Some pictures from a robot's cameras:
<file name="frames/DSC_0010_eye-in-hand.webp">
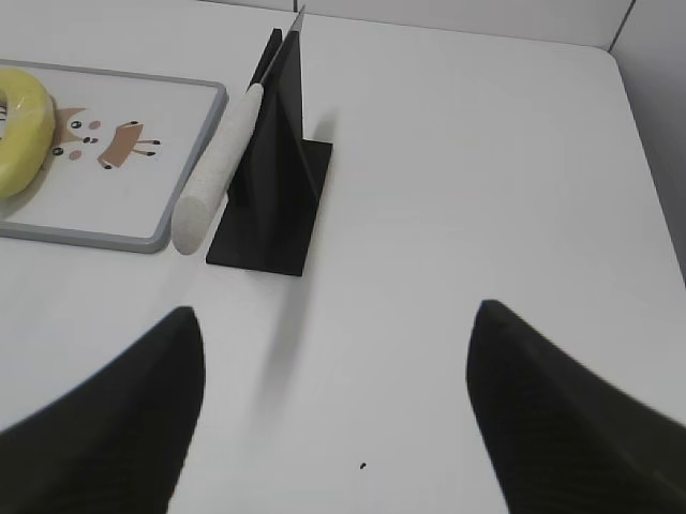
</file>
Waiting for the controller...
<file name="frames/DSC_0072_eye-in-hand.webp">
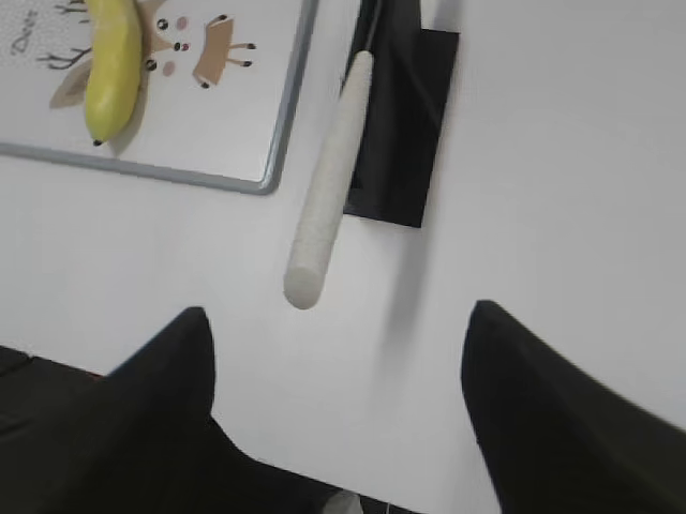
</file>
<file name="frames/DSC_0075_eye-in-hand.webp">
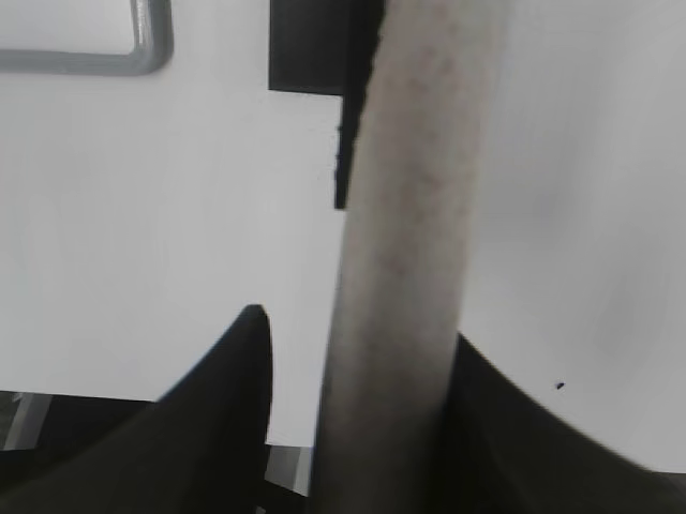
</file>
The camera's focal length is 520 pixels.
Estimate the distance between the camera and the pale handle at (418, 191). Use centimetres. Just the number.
6.2
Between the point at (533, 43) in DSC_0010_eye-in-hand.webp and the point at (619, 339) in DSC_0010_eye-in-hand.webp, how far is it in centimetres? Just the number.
39.0
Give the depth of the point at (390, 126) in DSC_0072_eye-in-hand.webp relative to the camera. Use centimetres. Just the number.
34.4
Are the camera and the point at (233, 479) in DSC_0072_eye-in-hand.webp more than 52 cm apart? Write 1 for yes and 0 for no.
0
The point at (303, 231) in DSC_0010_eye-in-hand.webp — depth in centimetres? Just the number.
44.0
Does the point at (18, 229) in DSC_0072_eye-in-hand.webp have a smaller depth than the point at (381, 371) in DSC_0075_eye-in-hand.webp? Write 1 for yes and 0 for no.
0
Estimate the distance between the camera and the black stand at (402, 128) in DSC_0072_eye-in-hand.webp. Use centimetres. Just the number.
38.5
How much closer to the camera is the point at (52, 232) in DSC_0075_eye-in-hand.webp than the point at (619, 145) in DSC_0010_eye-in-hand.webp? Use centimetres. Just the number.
29.5
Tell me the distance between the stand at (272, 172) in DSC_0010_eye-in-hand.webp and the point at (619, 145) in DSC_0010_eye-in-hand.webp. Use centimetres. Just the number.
35.3
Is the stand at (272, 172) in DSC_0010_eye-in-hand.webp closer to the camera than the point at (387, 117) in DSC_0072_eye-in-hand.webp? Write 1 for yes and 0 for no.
0
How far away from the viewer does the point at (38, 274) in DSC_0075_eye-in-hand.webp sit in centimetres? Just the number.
23.8
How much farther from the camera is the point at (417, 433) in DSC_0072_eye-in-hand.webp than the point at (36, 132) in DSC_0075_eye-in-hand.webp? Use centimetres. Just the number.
14.8
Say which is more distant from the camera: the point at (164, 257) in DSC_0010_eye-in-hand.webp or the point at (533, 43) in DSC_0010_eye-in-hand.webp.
point at (533, 43) in DSC_0010_eye-in-hand.webp
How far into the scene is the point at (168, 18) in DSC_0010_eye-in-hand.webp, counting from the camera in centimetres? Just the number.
63.6
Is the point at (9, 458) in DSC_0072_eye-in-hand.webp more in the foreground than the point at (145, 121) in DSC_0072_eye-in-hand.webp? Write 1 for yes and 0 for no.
1
